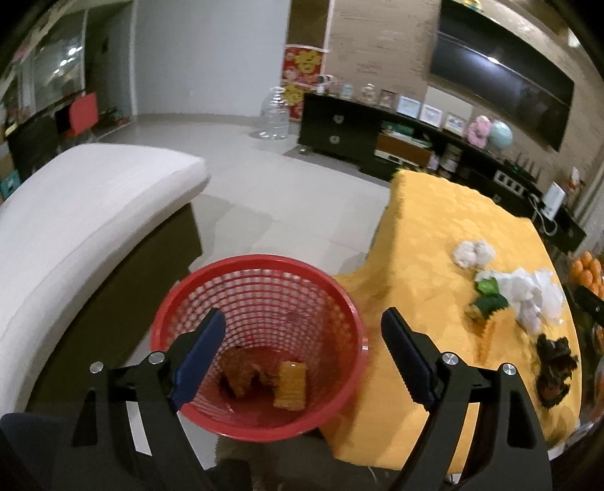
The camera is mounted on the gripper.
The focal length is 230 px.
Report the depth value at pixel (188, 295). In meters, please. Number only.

0.240

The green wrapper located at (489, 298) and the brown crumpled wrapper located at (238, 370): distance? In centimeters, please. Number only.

36.5

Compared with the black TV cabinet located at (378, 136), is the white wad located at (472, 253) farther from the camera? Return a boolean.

false

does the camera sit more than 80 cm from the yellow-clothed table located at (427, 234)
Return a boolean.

false

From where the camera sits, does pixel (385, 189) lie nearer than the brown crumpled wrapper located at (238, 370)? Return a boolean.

false

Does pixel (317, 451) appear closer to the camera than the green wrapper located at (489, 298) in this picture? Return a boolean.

false

